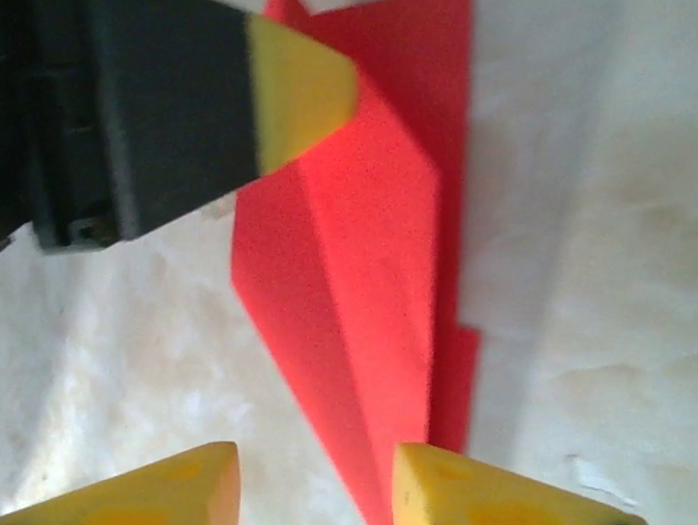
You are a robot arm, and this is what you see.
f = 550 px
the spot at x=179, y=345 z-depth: 24 centimeters
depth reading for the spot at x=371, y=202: 18 centimeters
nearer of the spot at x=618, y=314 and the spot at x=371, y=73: the spot at x=618, y=314
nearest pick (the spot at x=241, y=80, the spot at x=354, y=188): the spot at x=241, y=80
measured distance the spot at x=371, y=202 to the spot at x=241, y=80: 7 centimeters
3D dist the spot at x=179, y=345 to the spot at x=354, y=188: 12 centimeters
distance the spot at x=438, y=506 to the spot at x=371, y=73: 15 centimeters
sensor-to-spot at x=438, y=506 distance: 7 centimeters
